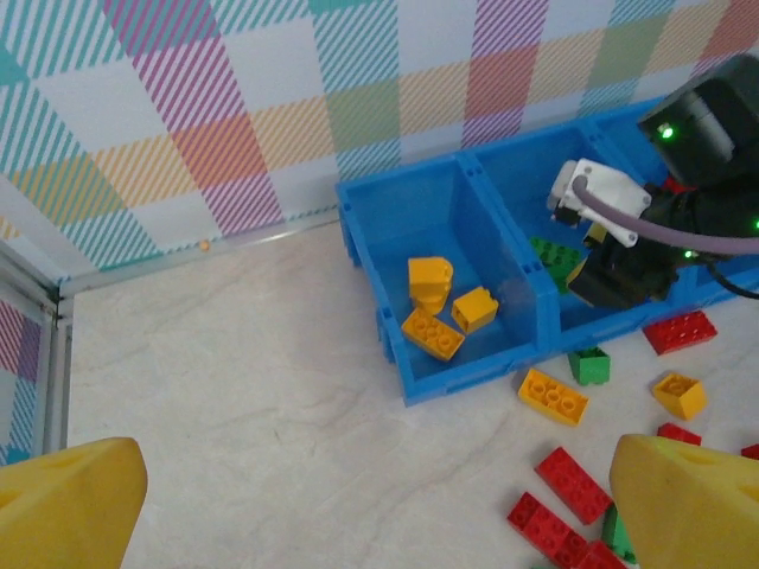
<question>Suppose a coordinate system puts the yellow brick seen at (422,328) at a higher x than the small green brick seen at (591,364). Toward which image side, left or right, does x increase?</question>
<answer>left</answer>
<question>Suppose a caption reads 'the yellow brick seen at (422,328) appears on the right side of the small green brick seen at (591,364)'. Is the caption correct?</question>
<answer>no</answer>
